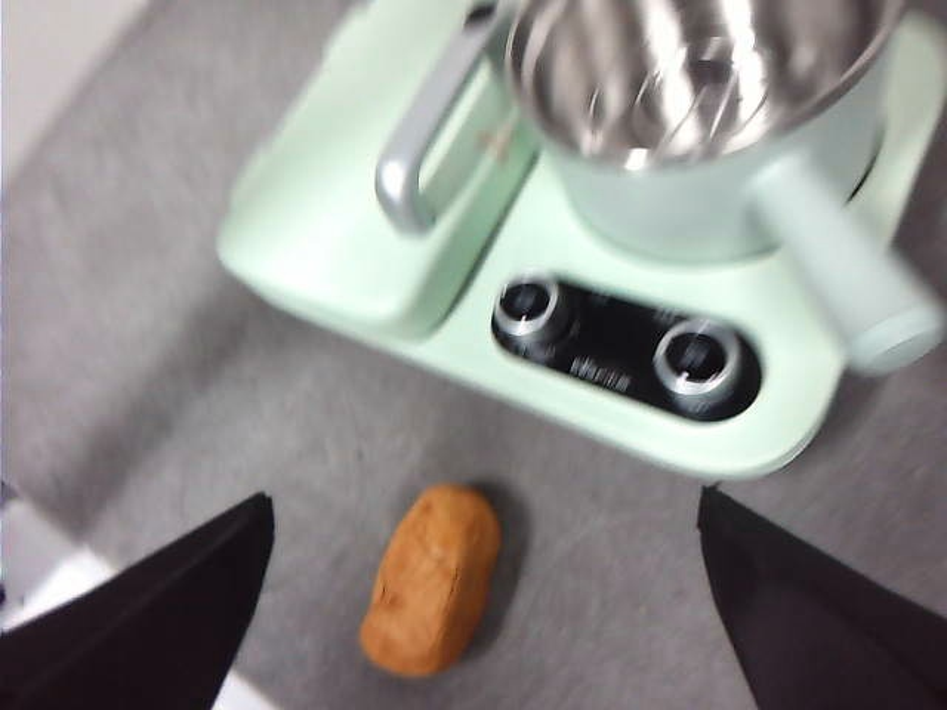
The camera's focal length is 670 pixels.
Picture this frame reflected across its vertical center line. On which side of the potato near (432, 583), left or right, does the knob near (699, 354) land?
left
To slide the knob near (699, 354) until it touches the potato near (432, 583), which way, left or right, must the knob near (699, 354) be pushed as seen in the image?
left
